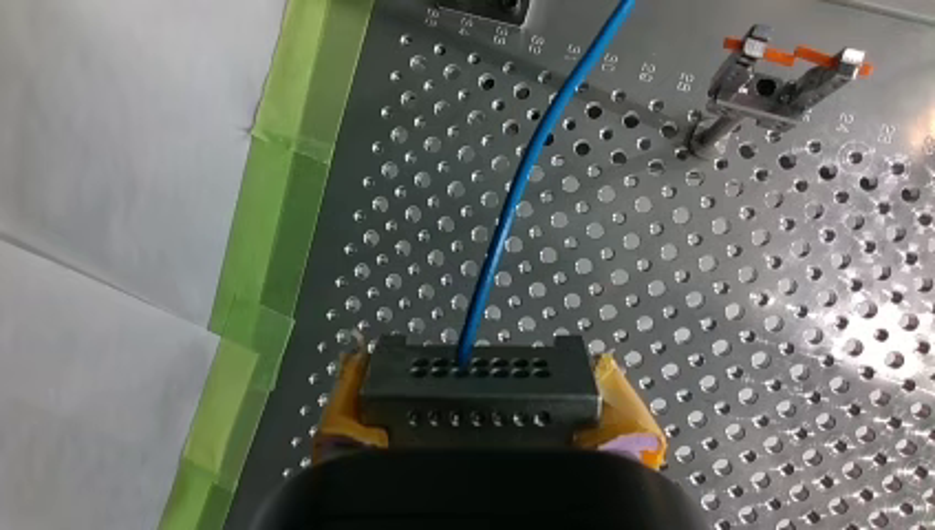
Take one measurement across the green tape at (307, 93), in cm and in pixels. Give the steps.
True span ≈ 4.9 cm
Edge pixels: (226, 254), (303, 274)
Apparent span = √((303 - 226)² + (274 - 254)²) = 80 px
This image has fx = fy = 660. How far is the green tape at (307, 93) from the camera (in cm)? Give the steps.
Distance from the camera = focal length · true span / apparent span = 660 · 4.9 / 80 = 40.4 cm
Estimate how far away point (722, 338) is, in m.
0.349
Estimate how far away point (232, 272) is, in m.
0.396
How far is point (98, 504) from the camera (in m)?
0.432
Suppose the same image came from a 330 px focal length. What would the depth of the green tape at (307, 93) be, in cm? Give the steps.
Distance from the camera = focal length · true span / apparent span = 330 · 4.9 / 80 = 20.2 cm
